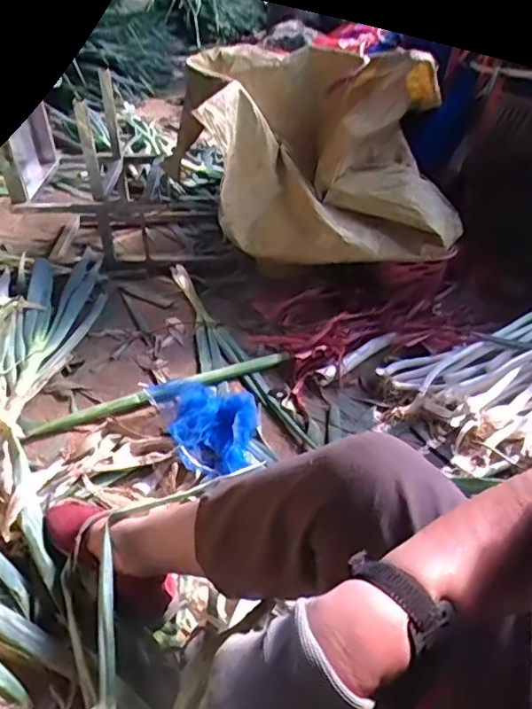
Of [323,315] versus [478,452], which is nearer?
[478,452]

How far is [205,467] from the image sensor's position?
982 millimetres

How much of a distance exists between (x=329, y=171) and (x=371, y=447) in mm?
937

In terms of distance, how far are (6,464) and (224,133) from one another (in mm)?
776

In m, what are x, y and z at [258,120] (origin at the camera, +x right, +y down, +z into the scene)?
(-0.017, -0.523, 1.249)

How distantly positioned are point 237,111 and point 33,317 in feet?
2.068

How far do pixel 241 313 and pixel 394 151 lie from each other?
1.790 ft

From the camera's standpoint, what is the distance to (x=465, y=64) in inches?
52.94

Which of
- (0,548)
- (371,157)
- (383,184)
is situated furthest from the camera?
(371,157)

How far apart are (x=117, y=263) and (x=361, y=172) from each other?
0.693 metres

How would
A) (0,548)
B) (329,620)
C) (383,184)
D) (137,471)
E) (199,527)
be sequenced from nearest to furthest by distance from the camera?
(329,620) < (199,527) < (0,548) < (137,471) < (383,184)

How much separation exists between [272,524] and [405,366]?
2.272 feet

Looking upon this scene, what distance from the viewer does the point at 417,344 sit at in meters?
1.273

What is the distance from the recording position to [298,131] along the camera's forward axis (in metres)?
1.350

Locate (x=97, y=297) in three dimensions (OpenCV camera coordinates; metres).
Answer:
(-0.411, -0.139, 1.358)

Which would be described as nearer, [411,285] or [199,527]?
[199,527]

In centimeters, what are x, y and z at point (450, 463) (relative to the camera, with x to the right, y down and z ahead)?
(35.1, 20.8, 105.9)

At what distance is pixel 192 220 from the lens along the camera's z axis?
1.708 meters

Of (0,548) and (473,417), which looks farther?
(473,417)

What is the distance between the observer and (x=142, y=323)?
1.335 metres

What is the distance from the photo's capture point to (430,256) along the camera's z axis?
4.236 feet

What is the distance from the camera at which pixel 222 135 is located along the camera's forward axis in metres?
1.156

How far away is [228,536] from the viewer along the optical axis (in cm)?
65.9
